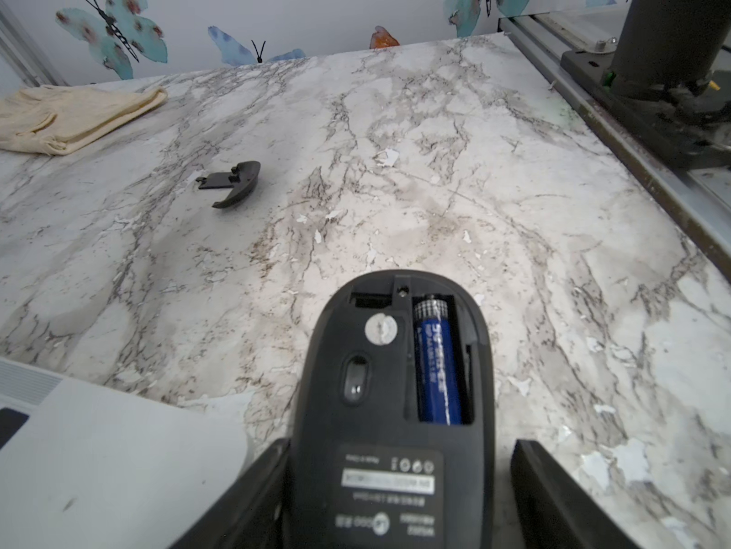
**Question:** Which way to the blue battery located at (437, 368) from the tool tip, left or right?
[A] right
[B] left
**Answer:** [A]

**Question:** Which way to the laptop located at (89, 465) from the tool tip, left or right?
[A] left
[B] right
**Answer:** [A]

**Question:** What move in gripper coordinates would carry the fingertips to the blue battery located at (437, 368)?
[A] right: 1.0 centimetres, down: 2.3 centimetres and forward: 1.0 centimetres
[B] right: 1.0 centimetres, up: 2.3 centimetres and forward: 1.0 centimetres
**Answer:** [B]

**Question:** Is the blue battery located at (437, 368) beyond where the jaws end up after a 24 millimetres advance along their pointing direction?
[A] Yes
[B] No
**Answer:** [B]

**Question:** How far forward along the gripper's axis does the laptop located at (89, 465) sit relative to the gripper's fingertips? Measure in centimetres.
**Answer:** 0.6 centimetres

